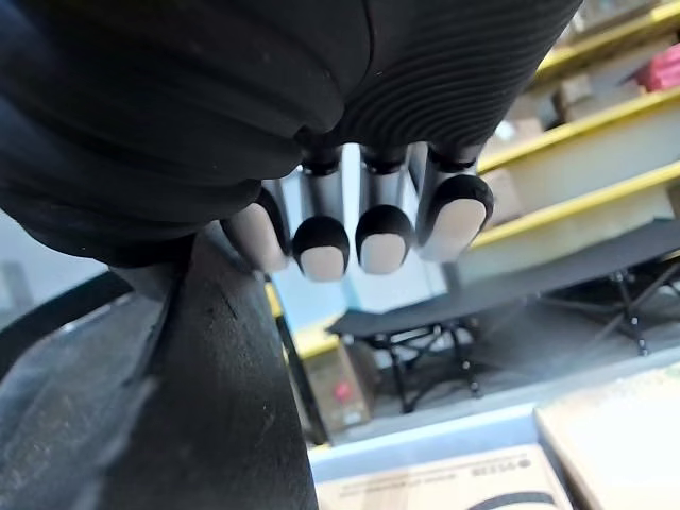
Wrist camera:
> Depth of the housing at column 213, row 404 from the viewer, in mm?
63 millimeters
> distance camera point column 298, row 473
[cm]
9.9 centimeters
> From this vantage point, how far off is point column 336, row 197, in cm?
12.1 centimeters
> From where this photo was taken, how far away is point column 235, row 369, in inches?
3.1 inches
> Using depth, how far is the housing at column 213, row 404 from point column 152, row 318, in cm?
3.5 centimeters
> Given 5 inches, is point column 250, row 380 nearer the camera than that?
yes
